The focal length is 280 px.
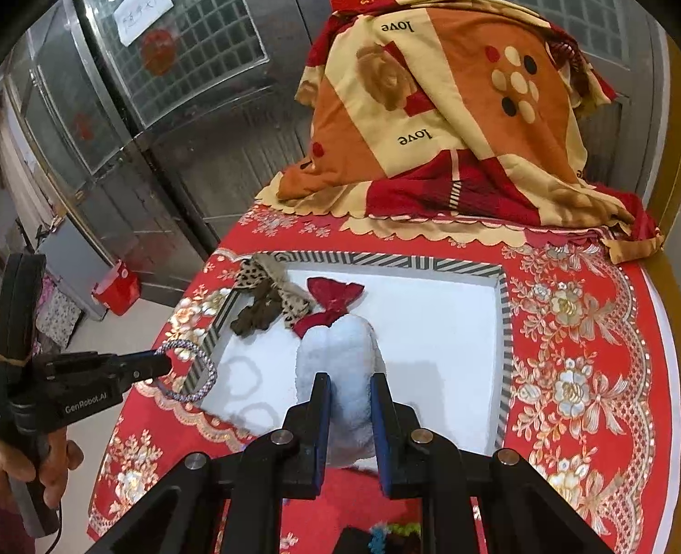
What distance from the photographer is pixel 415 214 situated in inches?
16.34

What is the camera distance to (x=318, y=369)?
12.5 cm

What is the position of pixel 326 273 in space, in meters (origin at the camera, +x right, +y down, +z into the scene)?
(-0.018, -0.005, 0.378)

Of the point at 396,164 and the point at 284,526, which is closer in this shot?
the point at 284,526

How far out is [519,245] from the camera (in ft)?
1.109

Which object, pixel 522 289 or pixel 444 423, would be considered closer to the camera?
pixel 444 423

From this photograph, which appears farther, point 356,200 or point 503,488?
point 356,200

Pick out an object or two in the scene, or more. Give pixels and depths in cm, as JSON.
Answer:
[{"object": "fluffy white scrunchie", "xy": [338, 356], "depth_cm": 12.5}]

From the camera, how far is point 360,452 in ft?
0.374

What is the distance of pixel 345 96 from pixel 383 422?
0.521 meters

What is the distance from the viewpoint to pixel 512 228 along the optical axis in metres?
0.358

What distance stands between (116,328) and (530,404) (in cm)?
271.9

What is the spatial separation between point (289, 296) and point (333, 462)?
0.786 feet

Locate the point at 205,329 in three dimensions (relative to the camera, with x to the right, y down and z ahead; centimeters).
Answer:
(-19.8, 7.3, 37.7)

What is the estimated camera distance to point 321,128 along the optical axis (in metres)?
0.480

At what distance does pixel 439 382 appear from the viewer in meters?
0.248

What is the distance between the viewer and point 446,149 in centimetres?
41.5

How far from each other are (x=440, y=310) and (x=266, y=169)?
2.449 ft
